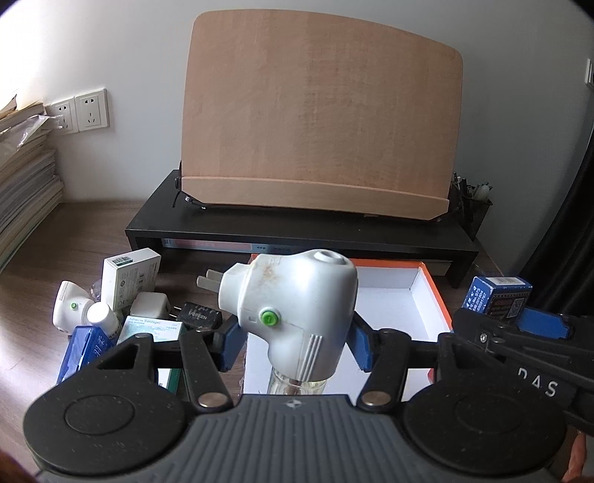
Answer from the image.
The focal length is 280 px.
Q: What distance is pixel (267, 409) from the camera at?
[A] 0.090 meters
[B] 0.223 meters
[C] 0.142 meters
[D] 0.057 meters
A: [D]
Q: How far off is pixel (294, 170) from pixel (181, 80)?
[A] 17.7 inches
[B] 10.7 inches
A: [B]
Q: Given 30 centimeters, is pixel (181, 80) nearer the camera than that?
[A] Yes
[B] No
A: [B]
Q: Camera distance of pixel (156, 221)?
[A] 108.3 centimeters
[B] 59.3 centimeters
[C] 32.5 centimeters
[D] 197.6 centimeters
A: [C]
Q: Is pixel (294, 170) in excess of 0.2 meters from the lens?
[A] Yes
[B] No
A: [A]
